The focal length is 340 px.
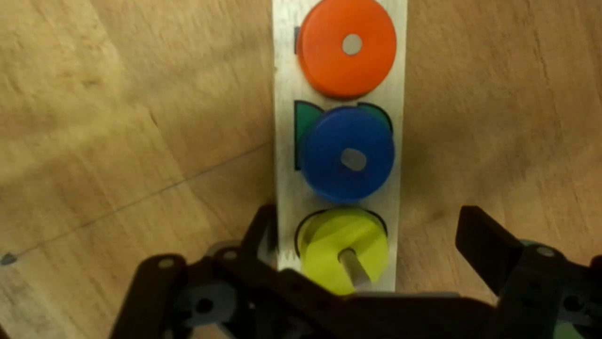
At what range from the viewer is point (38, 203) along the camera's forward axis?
0.145 metres

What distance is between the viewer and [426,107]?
0.535 ft

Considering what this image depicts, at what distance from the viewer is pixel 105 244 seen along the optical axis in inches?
6.00

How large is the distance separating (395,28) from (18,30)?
0.491 ft

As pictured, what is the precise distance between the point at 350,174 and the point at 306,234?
0.111 ft

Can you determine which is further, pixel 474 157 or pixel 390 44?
pixel 474 157

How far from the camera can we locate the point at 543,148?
0.582ft

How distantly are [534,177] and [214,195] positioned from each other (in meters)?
0.163

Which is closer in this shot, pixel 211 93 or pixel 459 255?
pixel 211 93

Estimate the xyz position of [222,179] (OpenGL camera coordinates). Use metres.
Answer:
(-0.036, -0.004, -0.155)

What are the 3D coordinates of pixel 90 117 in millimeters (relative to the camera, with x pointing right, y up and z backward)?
(-87, 22, -142)

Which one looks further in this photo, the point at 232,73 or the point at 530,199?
the point at 530,199

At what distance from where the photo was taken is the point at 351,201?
0.490ft

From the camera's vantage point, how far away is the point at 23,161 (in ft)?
0.463

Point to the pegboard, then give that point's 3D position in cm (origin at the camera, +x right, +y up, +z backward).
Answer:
[287,188], at (-0.7, -0.8, -15.5)

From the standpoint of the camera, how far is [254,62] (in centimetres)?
14.7

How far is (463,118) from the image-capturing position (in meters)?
0.167

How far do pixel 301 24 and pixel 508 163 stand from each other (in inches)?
4.89
